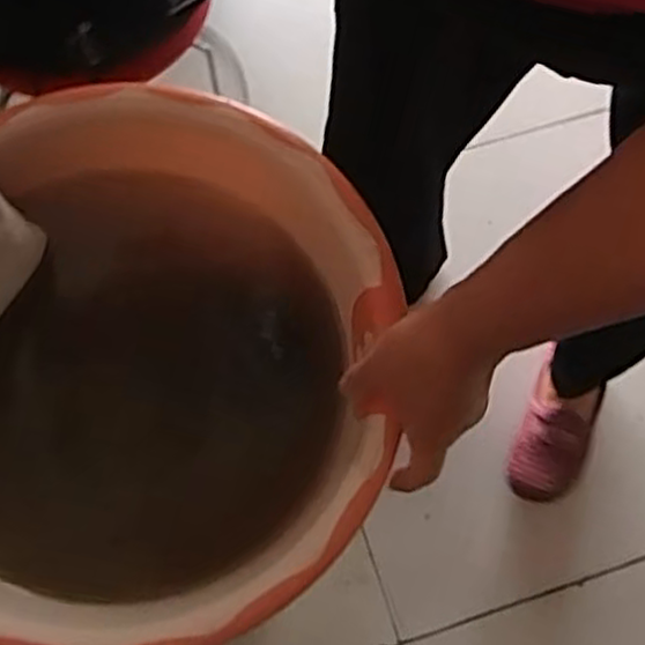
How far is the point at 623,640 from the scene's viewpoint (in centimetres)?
114.8

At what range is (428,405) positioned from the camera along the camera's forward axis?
45.9 centimetres

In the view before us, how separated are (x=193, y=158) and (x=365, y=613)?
638mm

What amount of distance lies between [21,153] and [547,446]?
0.748m

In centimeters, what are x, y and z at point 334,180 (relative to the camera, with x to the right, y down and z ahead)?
(0.8, -9.2, 53.5)

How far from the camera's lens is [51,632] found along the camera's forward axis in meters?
0.447

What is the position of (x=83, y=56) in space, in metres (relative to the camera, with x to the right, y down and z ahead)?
(-0.229, -0.255, 0.785)

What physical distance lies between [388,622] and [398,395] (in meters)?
0.641

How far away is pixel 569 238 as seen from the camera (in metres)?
0.373

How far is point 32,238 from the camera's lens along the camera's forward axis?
54.3 centimetres

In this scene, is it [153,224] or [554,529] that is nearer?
[153,224]

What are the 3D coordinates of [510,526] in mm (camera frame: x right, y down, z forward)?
(240, 261, 1061)

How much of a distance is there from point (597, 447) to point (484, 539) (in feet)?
0.712

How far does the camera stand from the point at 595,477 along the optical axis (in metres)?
1.113

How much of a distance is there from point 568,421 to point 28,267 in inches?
29.06

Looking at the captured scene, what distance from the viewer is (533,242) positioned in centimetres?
39.3

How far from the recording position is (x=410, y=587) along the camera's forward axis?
1.029m

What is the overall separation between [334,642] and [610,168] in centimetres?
80.9

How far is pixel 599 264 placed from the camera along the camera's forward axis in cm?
36.4
